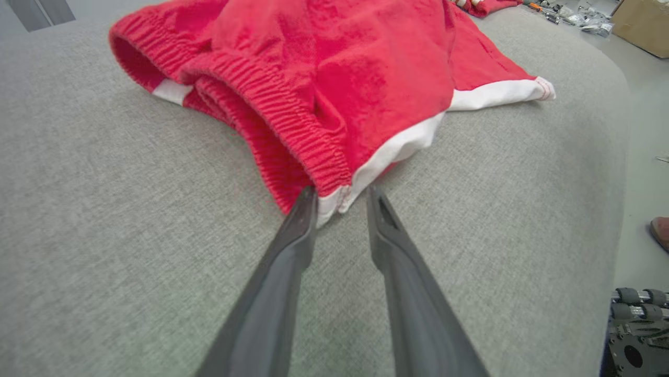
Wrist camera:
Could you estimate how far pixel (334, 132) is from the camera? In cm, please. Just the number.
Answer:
11.0
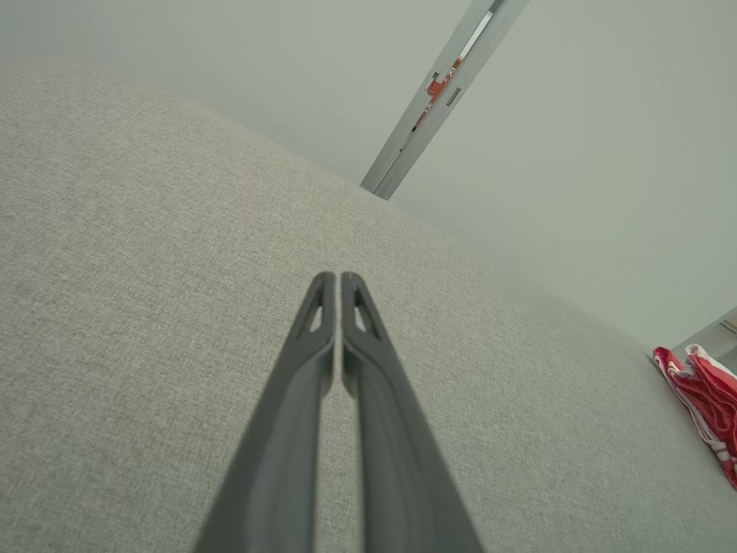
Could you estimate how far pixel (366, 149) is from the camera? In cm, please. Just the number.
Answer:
77.6
